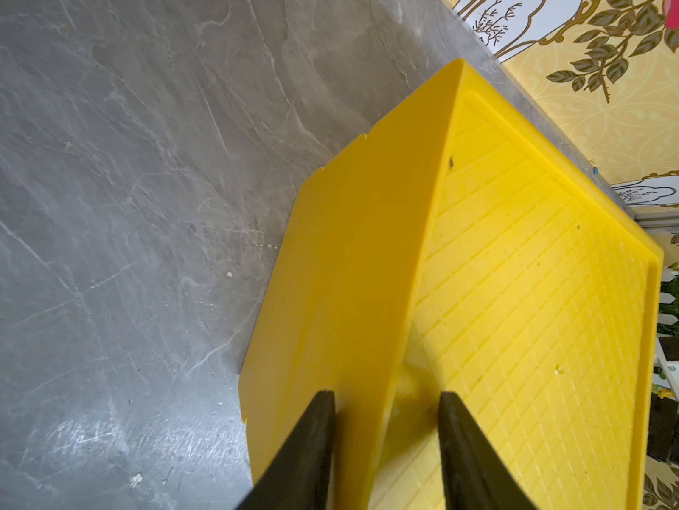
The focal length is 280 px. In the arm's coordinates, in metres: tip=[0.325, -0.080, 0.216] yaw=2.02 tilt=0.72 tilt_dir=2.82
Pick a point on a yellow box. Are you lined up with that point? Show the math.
Yellow box: pixel (465, 273)
Going straight down, the gripper lands at: (381, 409)
Offset right in the image ≈ 0.030 m
Offset up in the image ≈ 0.042 m
Image right, in the arm's axes = (cos(yaw), sin(yaw)) = (cos(2.02), sin(2.02)) = (-0.434, 0.901)
Image up, in the arm's axes = (-sin(yaw), cos(yaw)) = (-0.901, -0.434)
Move = offset right × image right + offset up × image up = 0.030 × (-0.434, 0.901) + 0.042 × (-0.901, -0.434) = (-0.051, 0.009) m
New position = tip + move = (0.325, -0.080) + (-0.051, 0.009) = (0.274, -0.071) m
Length of the move = √((-0.051)² + 0.009²) = 0.052 m
Lined up (within 0.02 m)? 0.052 ≥ 0.02, so no
